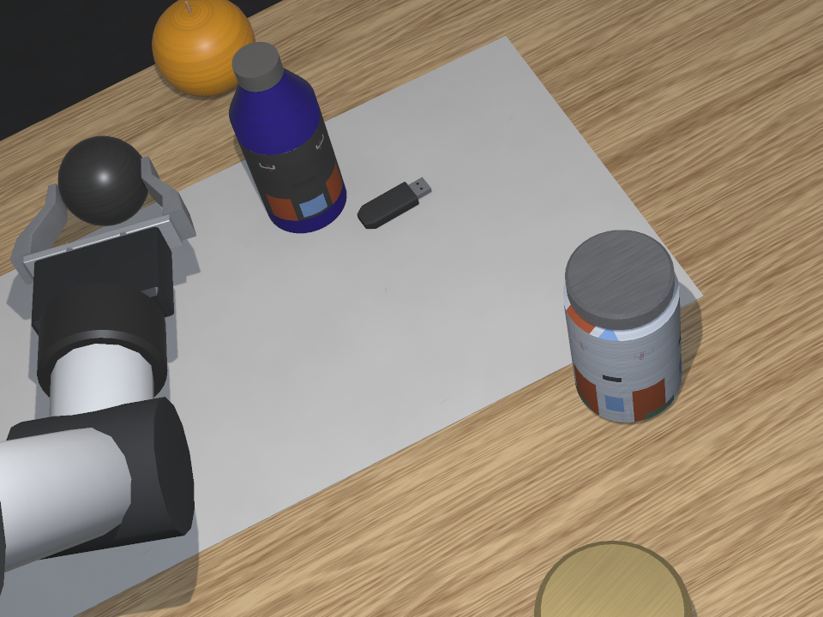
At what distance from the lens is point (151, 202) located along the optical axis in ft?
3.471

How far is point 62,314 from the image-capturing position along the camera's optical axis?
2.660 feet

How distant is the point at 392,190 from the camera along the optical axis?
101.6 centimetres

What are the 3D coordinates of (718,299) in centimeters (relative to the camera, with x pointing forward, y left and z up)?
(93.5, -19.4, 0.6)

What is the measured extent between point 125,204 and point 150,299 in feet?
0.348

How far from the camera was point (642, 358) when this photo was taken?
83.2cm

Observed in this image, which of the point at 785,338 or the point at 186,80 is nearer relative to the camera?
the point at 785,338

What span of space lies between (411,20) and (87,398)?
46.4cm

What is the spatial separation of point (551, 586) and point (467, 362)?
0.179m

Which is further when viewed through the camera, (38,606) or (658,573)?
(38,606)

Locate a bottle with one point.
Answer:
[285, 141]

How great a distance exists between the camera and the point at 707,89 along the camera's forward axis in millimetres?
1031

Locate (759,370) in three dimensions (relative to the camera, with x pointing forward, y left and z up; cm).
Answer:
(90.3, -21.3, -3.8)

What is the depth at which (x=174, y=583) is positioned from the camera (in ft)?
2.916

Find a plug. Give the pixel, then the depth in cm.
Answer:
[393, 203], 100.9 cm

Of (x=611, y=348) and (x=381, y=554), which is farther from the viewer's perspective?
(x=381, y=554)

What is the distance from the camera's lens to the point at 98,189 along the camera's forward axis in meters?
0.906

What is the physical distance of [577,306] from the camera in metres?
0.813

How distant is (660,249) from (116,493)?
1.061 feet
